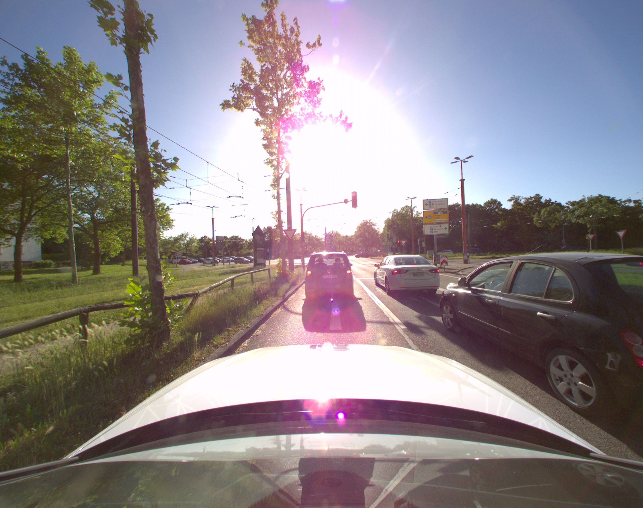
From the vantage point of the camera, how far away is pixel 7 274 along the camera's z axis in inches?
1051

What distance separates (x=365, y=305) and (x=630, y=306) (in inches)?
211

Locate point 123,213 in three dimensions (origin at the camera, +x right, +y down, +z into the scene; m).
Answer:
(-19.21, -3.66, 22.88)

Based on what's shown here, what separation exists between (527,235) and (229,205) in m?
66.3

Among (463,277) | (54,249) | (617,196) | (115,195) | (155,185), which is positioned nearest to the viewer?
(155,185)

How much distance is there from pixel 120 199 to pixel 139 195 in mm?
28996

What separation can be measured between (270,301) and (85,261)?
1767 inches

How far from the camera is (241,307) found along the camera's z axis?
5.83m

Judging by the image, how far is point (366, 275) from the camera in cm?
1679

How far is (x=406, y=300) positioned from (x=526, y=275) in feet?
15.2

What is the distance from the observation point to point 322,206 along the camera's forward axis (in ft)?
58.7

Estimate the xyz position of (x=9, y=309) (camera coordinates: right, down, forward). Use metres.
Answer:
(-9.64, 1.72, 7.33)

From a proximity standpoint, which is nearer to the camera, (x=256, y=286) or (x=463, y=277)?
(x=463, y=277)

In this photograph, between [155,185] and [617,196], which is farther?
[617,196]

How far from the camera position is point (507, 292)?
3224 mm

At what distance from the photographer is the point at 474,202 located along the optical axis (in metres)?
64.6

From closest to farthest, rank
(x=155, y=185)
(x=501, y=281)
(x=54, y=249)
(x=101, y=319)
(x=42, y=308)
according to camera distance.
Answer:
(x=501, y=281) → (x=155, y=185) → (x=101, y=319) → (x=42, y=308) → (x=54, y=249)

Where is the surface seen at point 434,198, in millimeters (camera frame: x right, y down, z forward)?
(10072, -4974, 22342)

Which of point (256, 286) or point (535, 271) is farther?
point (256, 286)

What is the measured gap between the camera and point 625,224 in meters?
50.8

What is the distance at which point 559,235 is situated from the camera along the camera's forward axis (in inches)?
2208

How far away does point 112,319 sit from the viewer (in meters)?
5.75

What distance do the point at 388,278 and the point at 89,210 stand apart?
96.3ft
